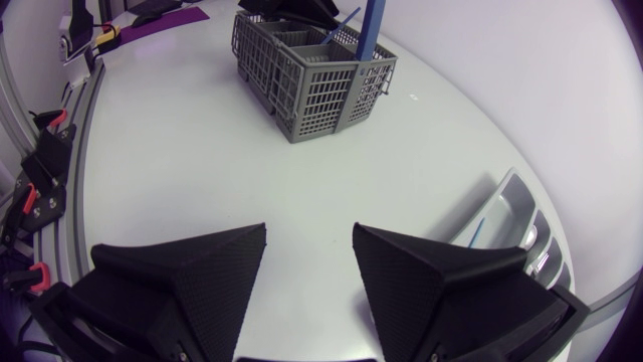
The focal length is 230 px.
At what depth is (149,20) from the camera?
52.7 centimetres

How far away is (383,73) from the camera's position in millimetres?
273

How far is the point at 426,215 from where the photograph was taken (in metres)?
0.265

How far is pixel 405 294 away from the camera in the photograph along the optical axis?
6.3cm

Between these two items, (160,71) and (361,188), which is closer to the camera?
(361,188)

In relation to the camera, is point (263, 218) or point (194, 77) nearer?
point (263, 218)

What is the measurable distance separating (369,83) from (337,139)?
0.292 ft

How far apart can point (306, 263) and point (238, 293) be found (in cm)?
13.2

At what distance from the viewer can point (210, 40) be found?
1.502 feet

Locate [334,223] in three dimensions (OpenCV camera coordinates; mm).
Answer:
(23, 58, 238)

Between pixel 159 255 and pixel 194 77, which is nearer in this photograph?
pixel 159 255

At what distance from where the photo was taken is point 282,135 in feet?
0.991

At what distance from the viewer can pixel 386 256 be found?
8.0 cm

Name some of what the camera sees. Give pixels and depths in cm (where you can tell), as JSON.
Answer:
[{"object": "organizer", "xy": [512, 201]}, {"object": "basket", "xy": [311, 85], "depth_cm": 23.0}]

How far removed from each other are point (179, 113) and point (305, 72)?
0.210 meters

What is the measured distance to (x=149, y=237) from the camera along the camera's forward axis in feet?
0.605

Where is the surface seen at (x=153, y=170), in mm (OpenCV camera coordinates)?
(-195, 1, 231)

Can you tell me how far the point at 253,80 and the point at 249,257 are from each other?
11.46 inches
